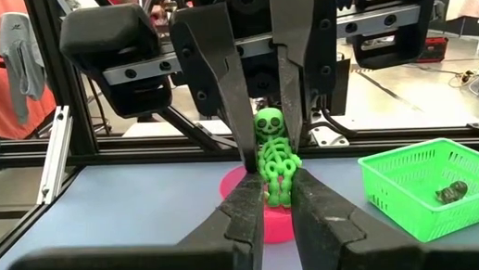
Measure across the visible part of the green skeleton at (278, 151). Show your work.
True span ≈ 3.7 cm
Edge pixels: (275, 109), (283, 206)
Span in pixels = √((283 − 275)² + (206 − 109)²) = 97 px
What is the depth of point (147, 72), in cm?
16.8
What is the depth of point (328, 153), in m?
0.499
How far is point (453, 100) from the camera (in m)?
2.972
